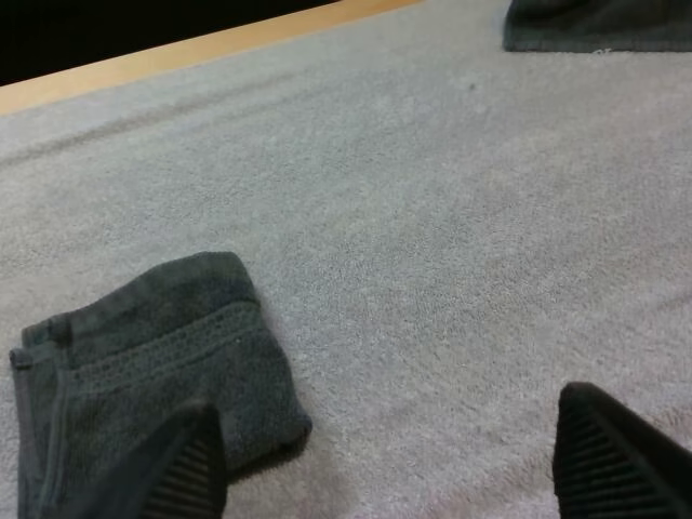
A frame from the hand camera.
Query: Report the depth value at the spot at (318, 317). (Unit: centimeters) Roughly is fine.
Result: Looks like 37 centimeters.
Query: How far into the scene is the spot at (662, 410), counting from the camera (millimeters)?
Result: It's roughly 315 millimeters from the lens.
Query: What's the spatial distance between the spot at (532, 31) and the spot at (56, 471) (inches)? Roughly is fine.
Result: Somewhere around 18 inches.
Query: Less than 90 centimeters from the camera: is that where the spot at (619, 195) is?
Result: yes
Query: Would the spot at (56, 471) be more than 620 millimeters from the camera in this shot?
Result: no
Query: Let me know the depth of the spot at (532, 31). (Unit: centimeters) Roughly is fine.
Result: 54 centimeters or so.
